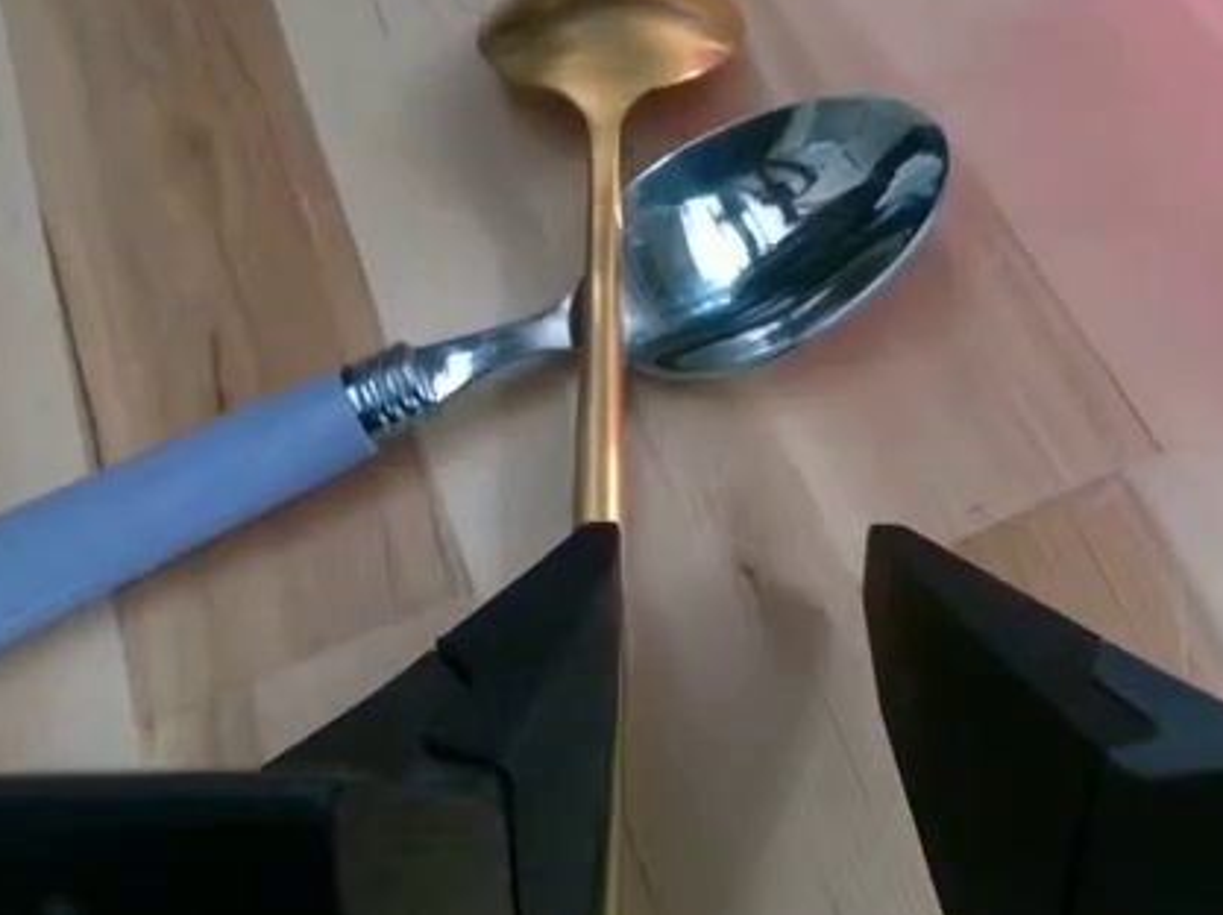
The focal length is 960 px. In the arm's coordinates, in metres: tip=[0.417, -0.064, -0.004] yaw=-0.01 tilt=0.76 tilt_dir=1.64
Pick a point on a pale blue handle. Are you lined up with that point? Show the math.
Pale blue handle: at (80, 552)
Where the gripper would land, going straight down: (744, 589)
Gap right in the picture ≈ -0.083 m
Gap up in the picture ≈ 0.004 m
Picture right, in the arm's axes = (cos(yaw), sin(yaw)) = (cos(-0.01), sin(-0.01)) = (1.000, -0.010)
Picture up, in the arm's axes = (-sin(yaw), cos(yaw)) = (0.010, 1.000)
Move = gap right · picture right + gap up · picture up = -0.083 · (1.000, -0.010) + 0.004 · (0.010, 1.000) = (-0.083, 0.005) m
Target = tip + move = (0.417, -0.064) + (-0.083, 0.005) = (0.334, -0.059) m
Length of the move = √((-0.083)² + 0.005²) = 0.083 m
Lined up (within 0.02 m)? 0.083 ≥ 0.02, so no
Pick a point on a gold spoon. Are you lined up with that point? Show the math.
Gold spoon: at (602, 230)
Where the gripper would land, going straight down: (744, 589)
Gap right in the picture ≈ -0.017 m
Gap up in the picture ≈ 0.047 m
Picture right, in the arm's axes = (cos(yaw), sin(yaw)) = (cos(-0.01), sin(-0.01)) = (1.000, -0.010)
Picture up, in the arm's axes = (-sin(yaw), cos(yaw)) = (0.010, 1.000)
Move = gap right · picture right + gap up · picture up = -0.017 · (1.000, -0.010) + 0.047 · (0.010, 1.000) = (-0.017, 0.047) m
Target = tip + move = (0.417, -0.064) + (-0.017, 0.047) = (0.400, -0.017) m
Length of the move = √((-0.017)² + 0.047²) = 0.050 m
Lined up (within 0.02 m)? 0.050 ≥ 0.02, so no
